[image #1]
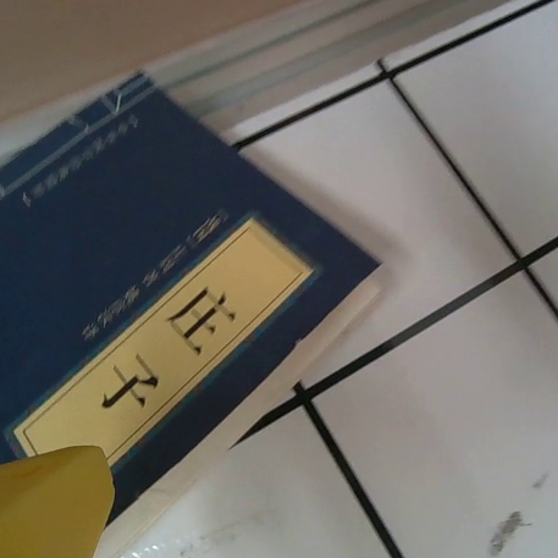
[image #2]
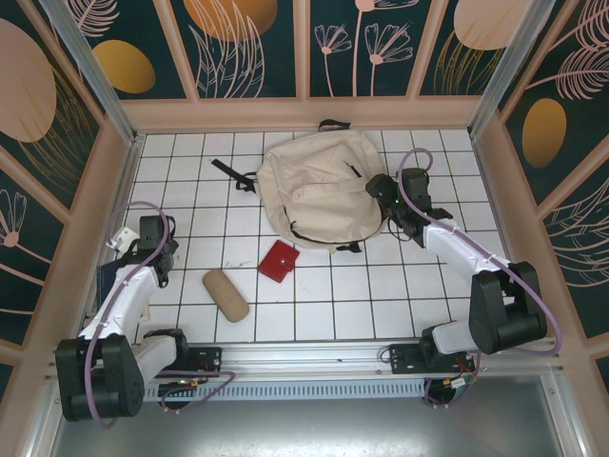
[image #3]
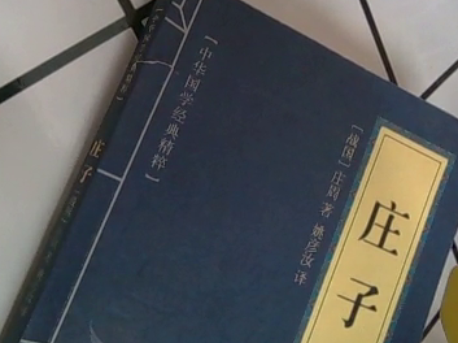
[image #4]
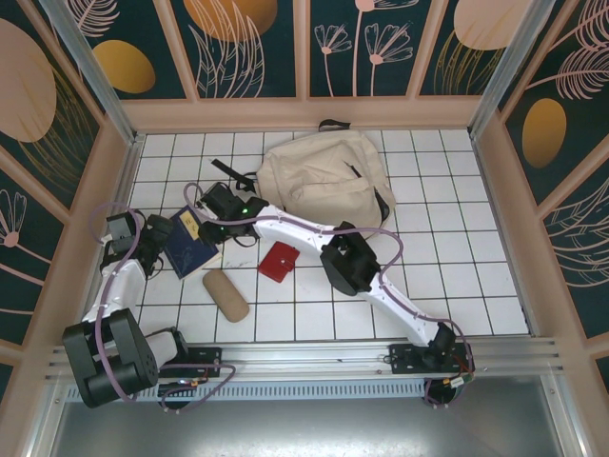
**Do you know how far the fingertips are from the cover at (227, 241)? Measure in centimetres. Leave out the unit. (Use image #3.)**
7

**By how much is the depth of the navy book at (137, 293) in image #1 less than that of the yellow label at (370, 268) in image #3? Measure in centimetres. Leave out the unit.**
3

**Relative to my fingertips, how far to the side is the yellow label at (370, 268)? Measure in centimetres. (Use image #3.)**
6 right

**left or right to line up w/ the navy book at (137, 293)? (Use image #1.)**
left

